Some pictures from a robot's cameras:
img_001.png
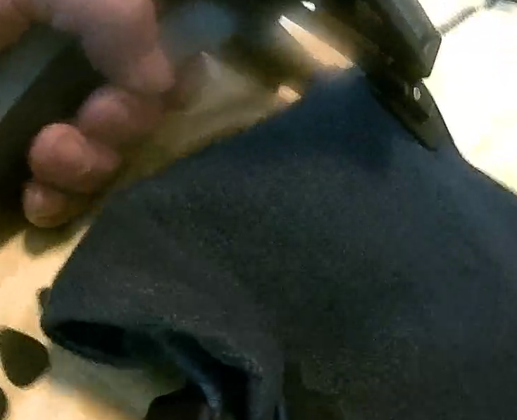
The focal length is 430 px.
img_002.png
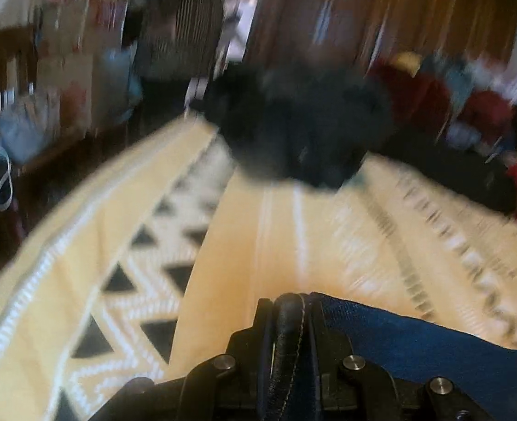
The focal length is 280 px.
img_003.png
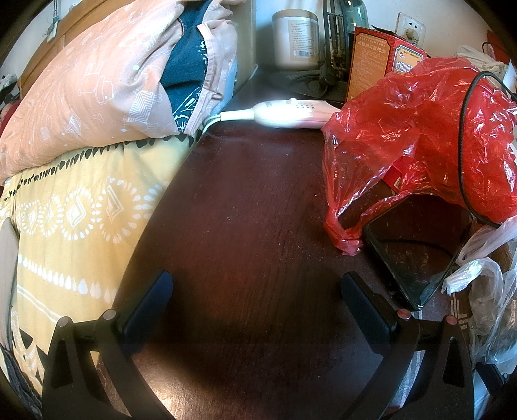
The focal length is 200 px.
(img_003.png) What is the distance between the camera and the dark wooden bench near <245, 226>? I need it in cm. Approximately 12.6cm.
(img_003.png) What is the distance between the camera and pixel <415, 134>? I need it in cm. Close to 8.1cm.
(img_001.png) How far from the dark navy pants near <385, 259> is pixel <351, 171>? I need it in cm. Around 3.3cm.
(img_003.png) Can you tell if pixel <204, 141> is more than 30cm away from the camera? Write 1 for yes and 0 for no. 0
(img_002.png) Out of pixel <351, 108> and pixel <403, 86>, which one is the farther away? It's pixel <403, 86>.
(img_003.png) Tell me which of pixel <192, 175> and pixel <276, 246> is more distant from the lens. Farther: pixel <192, 175>
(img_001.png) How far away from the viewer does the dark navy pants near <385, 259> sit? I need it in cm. I'd say 14.2cm.
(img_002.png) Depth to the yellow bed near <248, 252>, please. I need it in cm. 35.2cm or so.
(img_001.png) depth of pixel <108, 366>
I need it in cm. Its depth is about 12.1cm.
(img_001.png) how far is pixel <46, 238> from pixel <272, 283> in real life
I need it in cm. Looks like 8.6cm.
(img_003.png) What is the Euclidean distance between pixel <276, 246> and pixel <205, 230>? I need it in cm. That's roughly 4.6cm.
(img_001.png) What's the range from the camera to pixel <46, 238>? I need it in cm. It's 14.7cm away.
